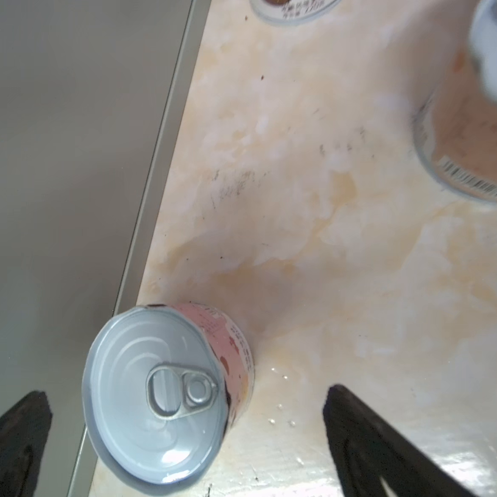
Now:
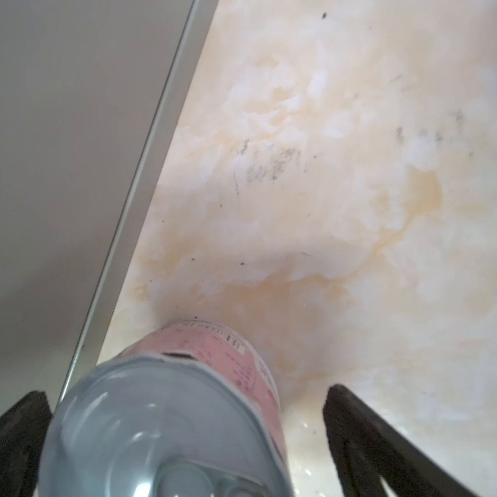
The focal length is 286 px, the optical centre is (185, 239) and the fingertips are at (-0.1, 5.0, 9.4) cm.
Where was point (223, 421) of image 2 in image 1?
[188, 337]
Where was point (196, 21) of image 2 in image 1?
[175, 96]
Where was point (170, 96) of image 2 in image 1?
[161, 147]
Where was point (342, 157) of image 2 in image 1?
[283, 172]
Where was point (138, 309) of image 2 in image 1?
[153, 300]
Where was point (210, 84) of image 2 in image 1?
[190, 136]
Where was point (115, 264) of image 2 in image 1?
[133, 270]
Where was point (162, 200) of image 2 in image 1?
[163, 220]
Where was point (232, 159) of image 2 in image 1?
[209, 184]
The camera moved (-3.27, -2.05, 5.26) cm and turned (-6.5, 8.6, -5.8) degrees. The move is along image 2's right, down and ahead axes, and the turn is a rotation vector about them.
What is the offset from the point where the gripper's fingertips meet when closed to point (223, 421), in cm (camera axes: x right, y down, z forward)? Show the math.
Same point in image 1: (188, 337)
Lens distortion: small
With the camera's turn undone = (188, 337) rotated by (6.5, -8.6, 5.8) degrees = (137, 301)
Disparity in y = 301 - 421 = -120 px
Pixels from centre = 301 - 239 = 62 px
Depth = (focal length × move down - pixels from centre × move ahead) / disparity = (286 × (-2.05) - 62 × 5.26) / (-120) = (-586.3 - 326.12) / (-120) = -912.42 / (-120) = 7.6 cm
Right of the camera ≈ 1.0 cm
Down from the camera ≈ 4.6 cm
Offset = (right, down, depth) - fingertips = (1.0, 4.6, 7.6) - (-0.1, 5.0, 9.4) = (1.1, -0.4, -1.8) cm
Between the fingers? maybe
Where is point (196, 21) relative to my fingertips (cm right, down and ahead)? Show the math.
Same point in image 1: (175, 96)
Lens distortion: small
With the camera's turn undone = (175, 96) rotated by (6.5, -8.6, 5.8) degrees = (147, 48)
Disparity in x = 147 - 196 = -49 px
Pixels from centre = 147 - 185 = -38 px
Depth = (focal length × move right - pixels from centre × move ahead) / disparity = (286 × (-3.27) - (-38) × 5.26) / (-49) = (-935.22 - (-199.88)) / (-49) = -735.34 / (-49) = 15.0 cm
Right of the camera ≈ 0.6 cm
Down from the camera ≈ -10.8 cm
Offset = (right, down, depth) - fingertips = (0.6, -10.8, 15.0) - (-0.1, 5.0, 9.4) = (0.7, -15.8, 5.6) cm
Between the fingers? no
